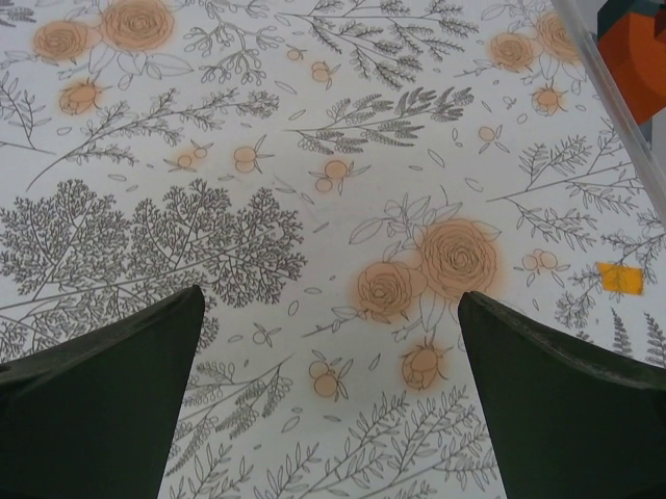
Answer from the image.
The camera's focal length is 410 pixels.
Operator: Depth to the surface at (434, 415), please. I need it in centimetres. Just the number.
Robot: 18.3
Operator: Given the surface at (26, 307) and the surface at (540, 101), return the one farther from the camera.
Robot: surface at (540, 101)
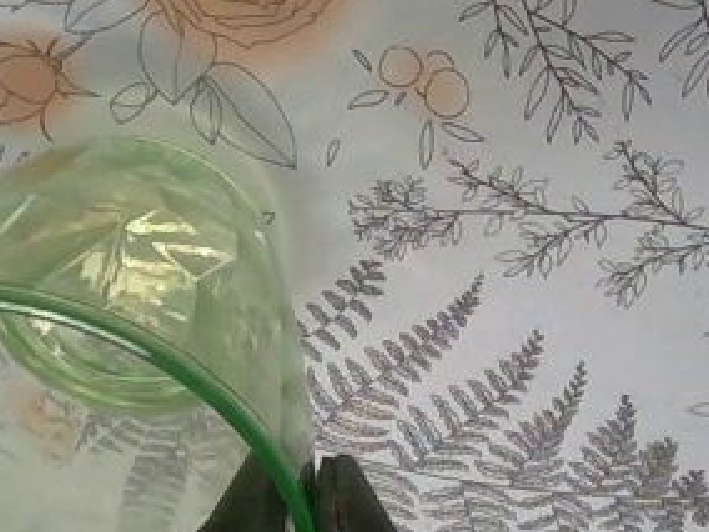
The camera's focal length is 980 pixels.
Operator: Depth to the surface at (146, 345), please. I need it in centimetres. Just the number.
Robot: 11.6
Operator: Given the surface at (612, 246) and the surface at (16, 505), return the one farther from the camera.
Robot: surface at (612, 246)
